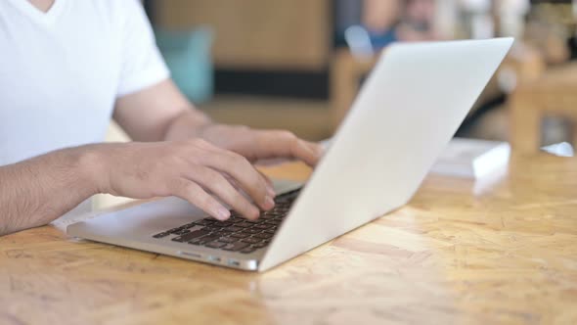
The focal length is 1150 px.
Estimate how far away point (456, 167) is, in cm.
157.1
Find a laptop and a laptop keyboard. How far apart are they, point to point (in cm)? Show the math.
Laptop: pixel (344, 171), depth ≈ 109.1 cm
Laptop keyboard: pixel (235, 228), depth ≈ 118.5 cm
Gap in the image plane ≈ 12.3 cm
Depth gap = 118.5 − 109.1 = 9.4 cm
Straight-line distance = √(gap in the image plane² + depth gap²) = √(12.3² + 9.4²) = 15.5 cm
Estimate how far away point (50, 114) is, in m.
1.696
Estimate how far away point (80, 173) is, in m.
1.256
